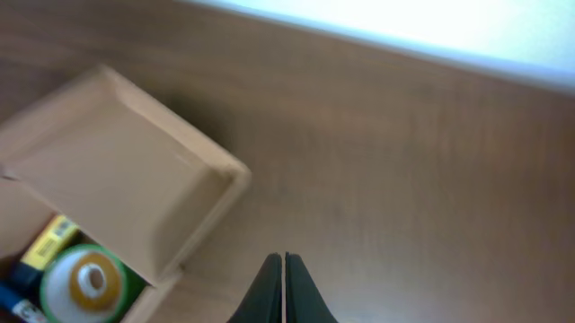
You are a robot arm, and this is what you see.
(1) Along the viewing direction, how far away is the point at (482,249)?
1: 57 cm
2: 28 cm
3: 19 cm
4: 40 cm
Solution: 4
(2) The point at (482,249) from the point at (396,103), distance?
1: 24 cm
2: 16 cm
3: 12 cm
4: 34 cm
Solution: 1
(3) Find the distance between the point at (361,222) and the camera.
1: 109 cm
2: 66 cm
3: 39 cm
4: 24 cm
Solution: 3
